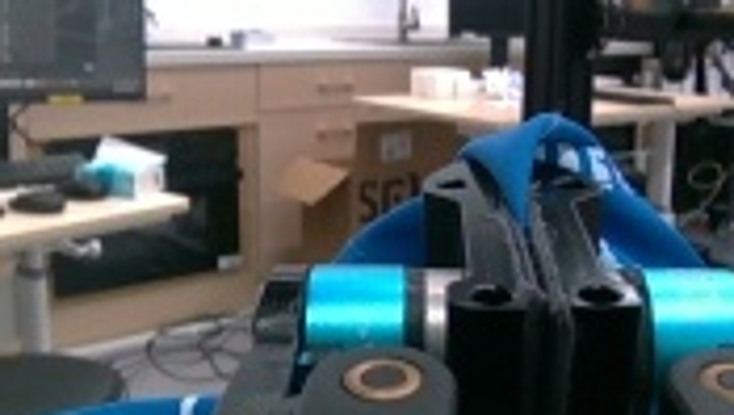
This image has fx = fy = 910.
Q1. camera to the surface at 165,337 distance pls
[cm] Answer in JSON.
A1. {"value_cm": 275}

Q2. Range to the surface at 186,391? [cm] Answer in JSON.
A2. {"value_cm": 237}

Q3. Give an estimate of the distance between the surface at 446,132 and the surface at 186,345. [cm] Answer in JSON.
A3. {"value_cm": 99}

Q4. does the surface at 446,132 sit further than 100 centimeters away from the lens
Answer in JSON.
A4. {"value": true}

